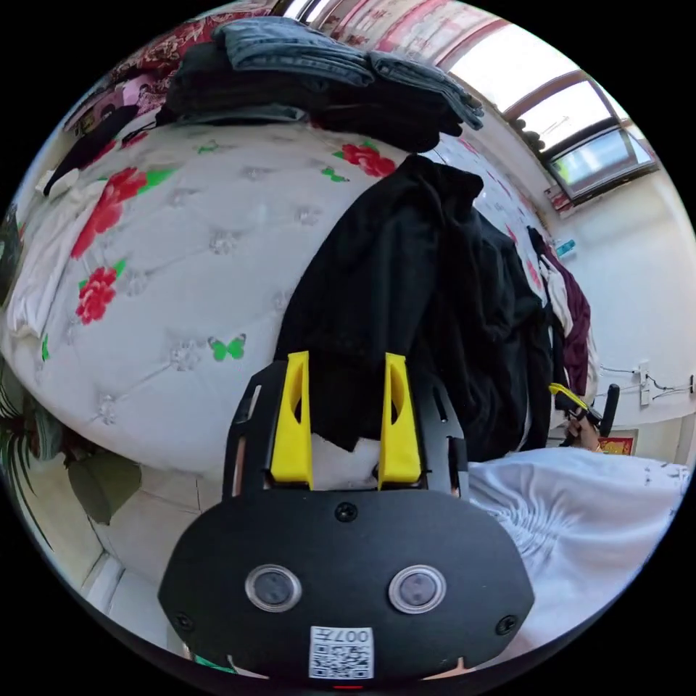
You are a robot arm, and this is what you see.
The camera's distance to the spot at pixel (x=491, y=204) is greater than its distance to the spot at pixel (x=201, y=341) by 46.4 cm.
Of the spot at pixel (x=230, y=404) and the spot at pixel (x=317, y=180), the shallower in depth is the spot at pixel (x=230, y=404).
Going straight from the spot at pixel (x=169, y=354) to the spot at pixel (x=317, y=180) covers 39.7 cm.
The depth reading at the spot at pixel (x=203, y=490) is 18.2 cm.
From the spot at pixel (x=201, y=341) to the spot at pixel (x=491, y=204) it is 119.3 cm.
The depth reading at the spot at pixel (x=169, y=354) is 18.7 cm.
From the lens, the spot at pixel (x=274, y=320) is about 24.9 cm away.
